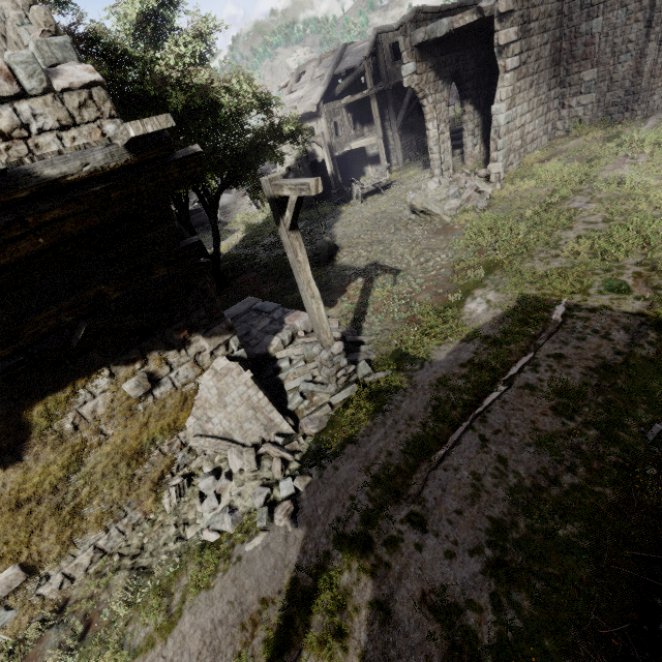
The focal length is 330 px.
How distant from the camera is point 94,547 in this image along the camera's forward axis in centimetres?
629

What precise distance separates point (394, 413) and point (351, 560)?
2.67 meters

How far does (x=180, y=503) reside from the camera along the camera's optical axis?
22.7ft

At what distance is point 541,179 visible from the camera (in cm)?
1215

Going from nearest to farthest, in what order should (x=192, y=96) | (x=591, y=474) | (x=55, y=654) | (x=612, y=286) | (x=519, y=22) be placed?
(x=591, y=474) < (x=55, y=654) < (x=612, y=286) < (x=192, y=96) < (x=519, y=22)

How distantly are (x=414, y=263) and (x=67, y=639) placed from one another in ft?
39.3

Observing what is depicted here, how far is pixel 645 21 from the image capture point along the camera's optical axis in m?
12.4

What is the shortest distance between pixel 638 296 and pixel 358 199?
53.9 feet

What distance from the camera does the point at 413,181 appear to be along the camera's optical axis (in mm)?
19641

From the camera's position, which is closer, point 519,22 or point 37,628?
point 37,628

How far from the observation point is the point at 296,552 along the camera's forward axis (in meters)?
5.22

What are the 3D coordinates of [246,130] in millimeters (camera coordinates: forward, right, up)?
(12938, -3295, 7823)

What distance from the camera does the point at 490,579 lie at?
13.7ft

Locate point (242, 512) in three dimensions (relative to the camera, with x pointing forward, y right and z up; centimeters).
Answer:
(607, -162, -333)

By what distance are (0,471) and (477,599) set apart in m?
7.05

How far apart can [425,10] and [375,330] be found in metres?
13.4

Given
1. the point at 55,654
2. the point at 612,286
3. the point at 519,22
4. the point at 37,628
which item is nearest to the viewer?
the point at 55,654

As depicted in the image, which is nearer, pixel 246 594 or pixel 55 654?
pixel 246 594

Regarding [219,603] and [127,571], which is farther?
[127,571]

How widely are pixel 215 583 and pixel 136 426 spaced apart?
308 centimetres

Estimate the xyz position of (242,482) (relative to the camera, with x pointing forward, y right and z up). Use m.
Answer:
(6.43, -1.72, -2.94)

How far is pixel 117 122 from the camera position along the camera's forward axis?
515 cm

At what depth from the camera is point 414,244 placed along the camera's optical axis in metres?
12.5
